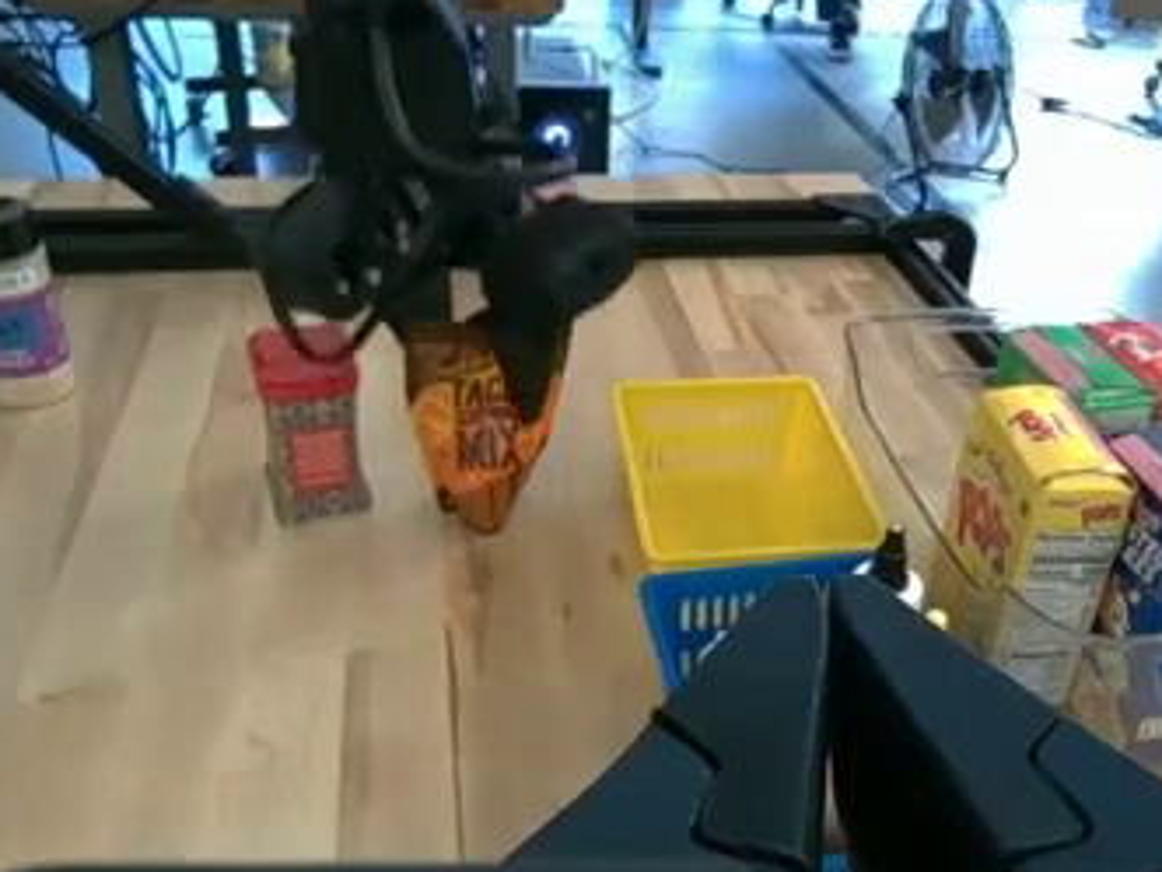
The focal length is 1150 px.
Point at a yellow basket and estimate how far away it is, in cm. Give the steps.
Pixel: (750, 495)
Endpoints: (628, 478), (851, 457)
Span in pixels = sqrt((851 - 628)^2 + (478 - 457)^2) = 224 px
Physical span ≈ 11.8 cm
Distance = focal length * physical span / span in pixels = 1150 * 11.8 / 224 = 60.6 cm
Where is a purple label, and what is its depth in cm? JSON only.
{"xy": [19, 337], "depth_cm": 62.1}
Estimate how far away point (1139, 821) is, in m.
0.063
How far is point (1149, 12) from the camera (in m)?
4.947
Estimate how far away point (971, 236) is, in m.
0.913
